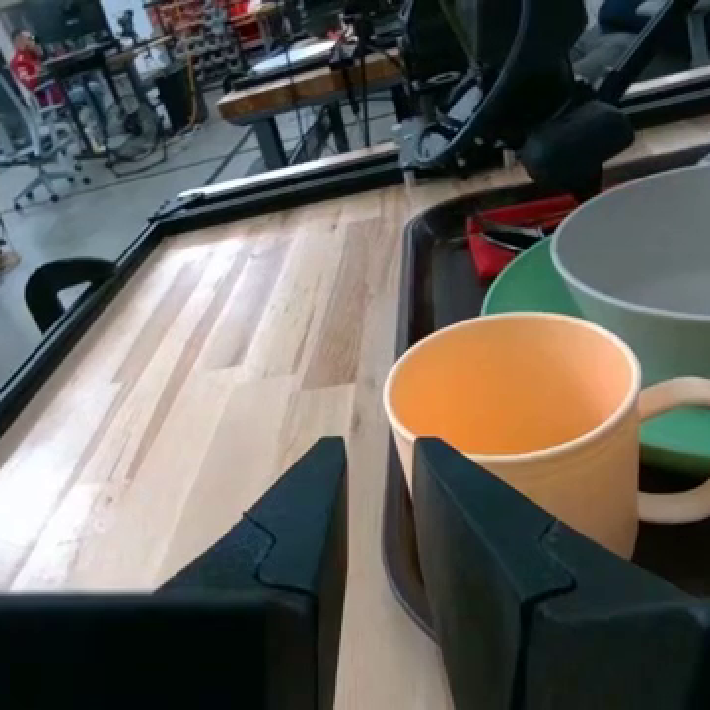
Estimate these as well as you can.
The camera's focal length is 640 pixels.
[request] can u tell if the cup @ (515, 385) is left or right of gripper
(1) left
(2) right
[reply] 2
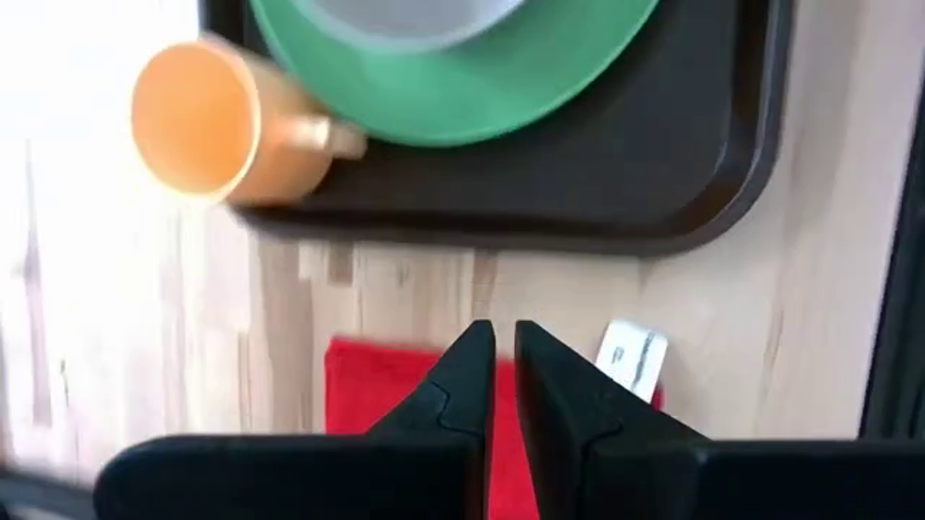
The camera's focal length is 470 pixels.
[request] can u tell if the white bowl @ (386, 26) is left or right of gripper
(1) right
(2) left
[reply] 2
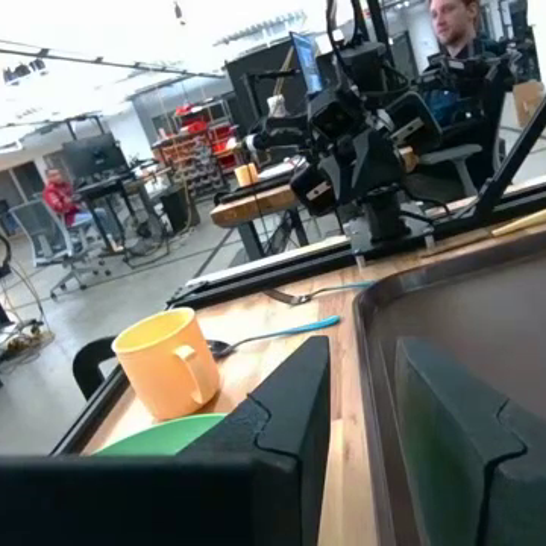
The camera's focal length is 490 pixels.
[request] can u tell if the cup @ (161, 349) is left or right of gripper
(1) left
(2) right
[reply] 1
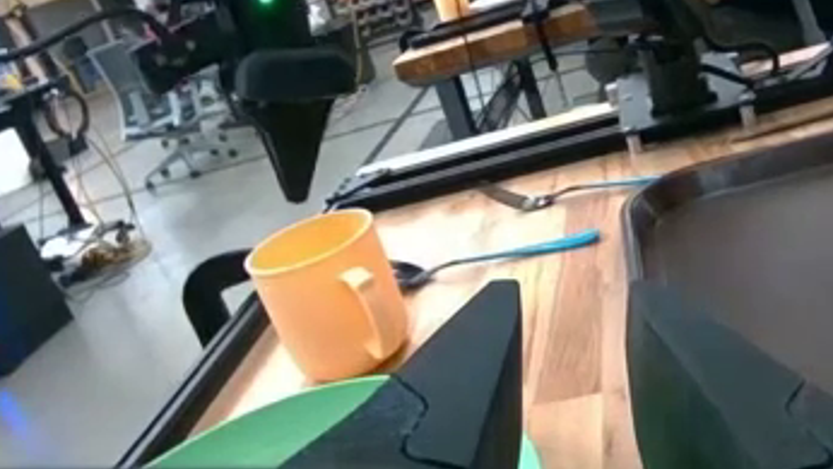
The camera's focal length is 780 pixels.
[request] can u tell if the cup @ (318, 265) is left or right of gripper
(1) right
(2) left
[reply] 2
